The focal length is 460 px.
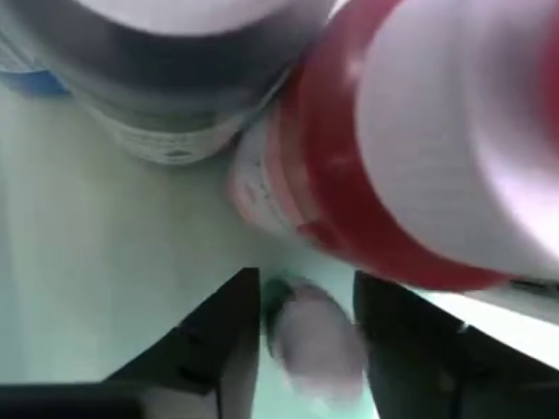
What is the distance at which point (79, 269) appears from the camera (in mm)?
113

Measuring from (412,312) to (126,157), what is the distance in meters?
0.077

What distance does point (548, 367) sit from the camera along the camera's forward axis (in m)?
0.063

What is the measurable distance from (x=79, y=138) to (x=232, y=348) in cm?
7.2

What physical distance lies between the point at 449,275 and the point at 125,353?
0.091 m

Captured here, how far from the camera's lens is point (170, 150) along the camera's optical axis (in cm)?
8.6

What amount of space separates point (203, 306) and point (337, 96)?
0.049 metres

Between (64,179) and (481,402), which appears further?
(64,179)

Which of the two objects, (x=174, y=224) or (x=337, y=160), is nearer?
(x=337, y=160)

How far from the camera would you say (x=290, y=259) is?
0.411 ft

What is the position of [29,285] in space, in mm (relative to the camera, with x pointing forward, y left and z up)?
(110, 61, -18)

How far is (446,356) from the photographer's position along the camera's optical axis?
65mm

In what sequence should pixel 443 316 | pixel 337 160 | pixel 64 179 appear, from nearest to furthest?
pixel 337 160, pixel 443 316, pixel 64 179

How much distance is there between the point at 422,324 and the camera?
7.5 centimetres

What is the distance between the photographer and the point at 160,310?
118mm

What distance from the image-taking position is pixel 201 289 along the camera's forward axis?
0.120m

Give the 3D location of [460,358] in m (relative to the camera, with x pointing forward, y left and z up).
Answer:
(0.064, -0.025, -0.021)
